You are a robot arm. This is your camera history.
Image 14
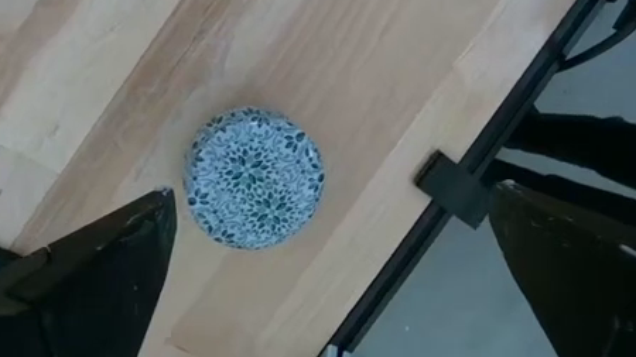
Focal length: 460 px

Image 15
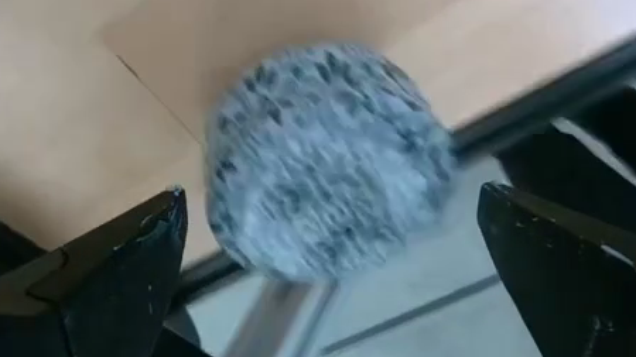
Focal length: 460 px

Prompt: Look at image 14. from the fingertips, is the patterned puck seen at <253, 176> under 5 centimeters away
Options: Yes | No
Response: No

